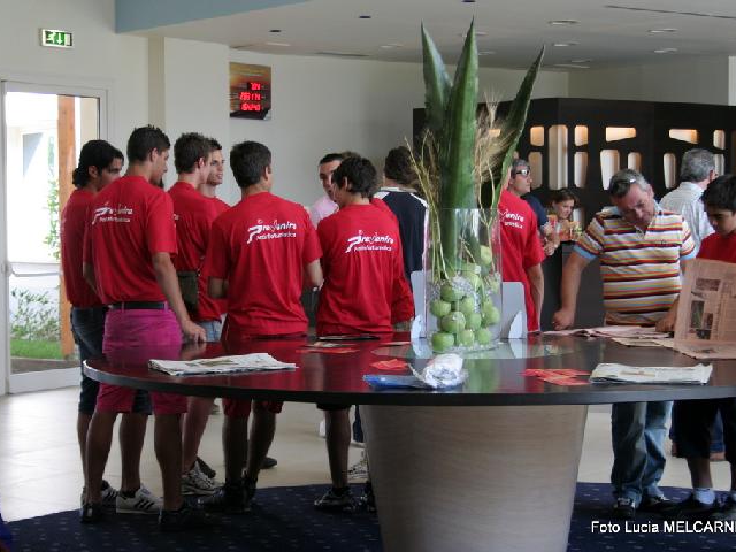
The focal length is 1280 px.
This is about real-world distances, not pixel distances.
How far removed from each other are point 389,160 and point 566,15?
14.0 feet

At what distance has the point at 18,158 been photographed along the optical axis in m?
9.77

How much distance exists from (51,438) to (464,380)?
15.7 ft

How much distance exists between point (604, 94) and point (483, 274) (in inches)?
459

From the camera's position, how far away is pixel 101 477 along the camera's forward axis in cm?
543

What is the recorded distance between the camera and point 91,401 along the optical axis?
575 cm

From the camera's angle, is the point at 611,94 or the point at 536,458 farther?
the point at 611,94

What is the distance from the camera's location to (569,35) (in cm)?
1177

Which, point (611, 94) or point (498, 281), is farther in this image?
point (611, 94)

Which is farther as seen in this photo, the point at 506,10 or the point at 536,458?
the point at 506,10

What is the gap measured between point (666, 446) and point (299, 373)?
386 centimetres

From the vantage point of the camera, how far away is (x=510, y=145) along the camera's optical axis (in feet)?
14.4

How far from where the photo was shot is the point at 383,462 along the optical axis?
417 centimetres

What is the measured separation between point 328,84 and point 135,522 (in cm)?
882

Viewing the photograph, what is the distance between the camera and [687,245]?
575 cm

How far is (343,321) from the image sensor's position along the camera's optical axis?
5.49 meters

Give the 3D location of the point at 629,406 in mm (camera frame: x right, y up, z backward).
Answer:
(1093, -546, -5375)

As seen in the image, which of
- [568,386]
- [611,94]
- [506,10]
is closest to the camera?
[568,386]

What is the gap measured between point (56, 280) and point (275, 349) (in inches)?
238

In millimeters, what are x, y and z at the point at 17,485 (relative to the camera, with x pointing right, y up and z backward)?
(-1731, -1038, -6317)

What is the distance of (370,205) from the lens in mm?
5630

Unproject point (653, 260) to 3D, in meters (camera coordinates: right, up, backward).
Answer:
(1.26, 0.07, -5.65)

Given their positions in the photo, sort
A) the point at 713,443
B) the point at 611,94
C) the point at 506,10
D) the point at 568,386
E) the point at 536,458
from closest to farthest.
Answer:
1. the point at 568,386
2. the point at 536,458
3. the point at 713,443
4. the point at 506,10
5. the point at 611,94
